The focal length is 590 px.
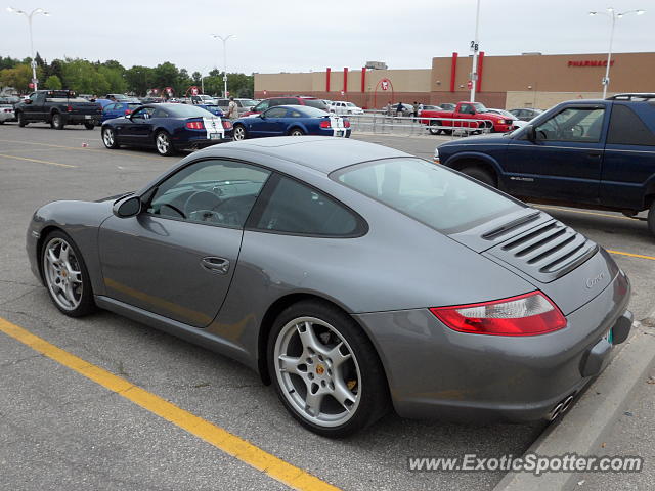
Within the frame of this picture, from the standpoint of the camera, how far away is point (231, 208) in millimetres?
3523

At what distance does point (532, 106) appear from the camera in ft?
190

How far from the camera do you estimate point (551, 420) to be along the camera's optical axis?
3010 millimetres

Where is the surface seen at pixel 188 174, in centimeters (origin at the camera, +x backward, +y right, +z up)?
(-380, -89, 46)

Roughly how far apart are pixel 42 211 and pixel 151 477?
2.72 metres

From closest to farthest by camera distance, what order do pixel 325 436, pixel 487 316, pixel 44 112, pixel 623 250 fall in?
pixel 487 316 → pixel 325 436 → pixel 623 250 → pixel 44 112

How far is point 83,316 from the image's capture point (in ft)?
14.7

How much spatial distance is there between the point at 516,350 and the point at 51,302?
154 inches

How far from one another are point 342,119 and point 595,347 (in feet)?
58.1

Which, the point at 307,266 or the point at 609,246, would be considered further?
the point at 609,246

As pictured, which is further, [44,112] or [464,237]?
[44,112]

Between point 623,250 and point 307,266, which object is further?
point 623,250

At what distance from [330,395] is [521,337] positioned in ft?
3.32

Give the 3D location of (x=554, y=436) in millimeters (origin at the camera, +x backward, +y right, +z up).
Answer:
(-2822, 1076, -906)

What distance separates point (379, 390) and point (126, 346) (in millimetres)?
2095

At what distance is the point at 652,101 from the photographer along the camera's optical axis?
7.22 meters

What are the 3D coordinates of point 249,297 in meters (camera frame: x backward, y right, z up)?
(-3.14, -0.41, -0.27)

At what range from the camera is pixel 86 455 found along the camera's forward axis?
111 inches

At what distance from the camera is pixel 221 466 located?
2.75 metres

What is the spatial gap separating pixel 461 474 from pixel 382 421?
52 centimetres

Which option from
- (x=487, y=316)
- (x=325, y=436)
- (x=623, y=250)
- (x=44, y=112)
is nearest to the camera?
(x=487, y=316)

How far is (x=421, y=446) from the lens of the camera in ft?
9.60

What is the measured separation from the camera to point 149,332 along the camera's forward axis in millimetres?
4309
